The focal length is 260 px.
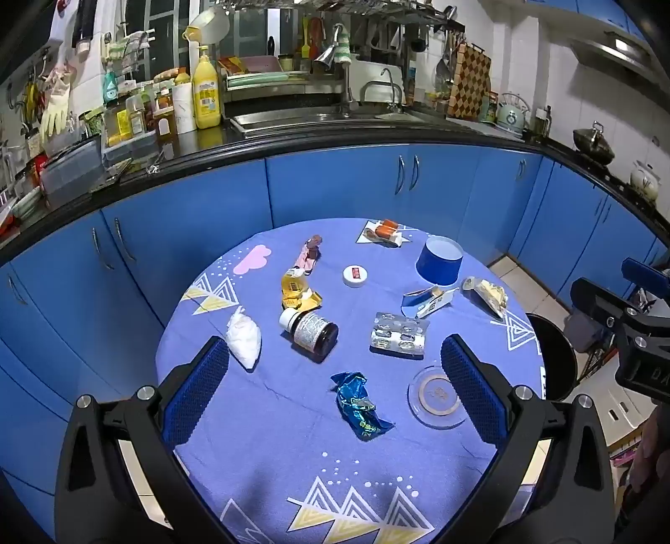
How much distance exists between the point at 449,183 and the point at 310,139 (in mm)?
512

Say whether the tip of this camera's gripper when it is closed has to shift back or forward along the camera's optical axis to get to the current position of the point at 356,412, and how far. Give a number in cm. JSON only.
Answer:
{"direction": "forward", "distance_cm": 10.1}

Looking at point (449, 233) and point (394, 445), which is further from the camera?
point (449, 233)

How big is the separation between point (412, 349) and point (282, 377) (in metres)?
0.168

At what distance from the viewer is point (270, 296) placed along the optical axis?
382mm

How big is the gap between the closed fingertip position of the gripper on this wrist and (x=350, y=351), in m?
0.201

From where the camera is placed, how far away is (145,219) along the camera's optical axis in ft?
1.362

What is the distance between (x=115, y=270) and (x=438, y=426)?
0.660 m

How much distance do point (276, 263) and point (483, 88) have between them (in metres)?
1.488

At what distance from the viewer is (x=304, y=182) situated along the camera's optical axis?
54.6 centimetres

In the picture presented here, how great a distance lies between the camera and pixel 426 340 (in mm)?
329

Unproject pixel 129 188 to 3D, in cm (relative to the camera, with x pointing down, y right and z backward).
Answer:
(-15.6, -39.3, -36.3)

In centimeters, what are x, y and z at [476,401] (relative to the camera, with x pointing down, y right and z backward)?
(4.7, 5.1, -7.3)

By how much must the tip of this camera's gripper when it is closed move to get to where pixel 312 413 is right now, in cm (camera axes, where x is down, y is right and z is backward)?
(12.3, -2.4, -12.1)

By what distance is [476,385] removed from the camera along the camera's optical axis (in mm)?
75

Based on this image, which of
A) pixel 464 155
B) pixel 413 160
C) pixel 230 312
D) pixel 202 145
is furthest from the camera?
pixel 464 155

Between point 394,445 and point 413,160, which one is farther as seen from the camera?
point 413,160

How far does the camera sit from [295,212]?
587mm

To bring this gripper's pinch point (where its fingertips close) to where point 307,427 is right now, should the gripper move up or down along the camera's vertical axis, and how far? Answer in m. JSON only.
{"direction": "down", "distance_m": 0.135}

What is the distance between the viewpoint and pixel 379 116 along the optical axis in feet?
2.598

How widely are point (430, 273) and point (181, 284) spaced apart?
1.798ft

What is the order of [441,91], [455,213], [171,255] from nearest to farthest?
[171,255] < [455,213] < [441,91]

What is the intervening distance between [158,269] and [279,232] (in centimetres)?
30.0

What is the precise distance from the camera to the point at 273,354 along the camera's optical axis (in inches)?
12.12

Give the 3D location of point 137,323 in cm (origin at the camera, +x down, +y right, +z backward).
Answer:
(14.3, -52.1, -53.0)

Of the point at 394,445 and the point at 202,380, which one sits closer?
the point at 202,380

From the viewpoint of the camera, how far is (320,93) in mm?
893
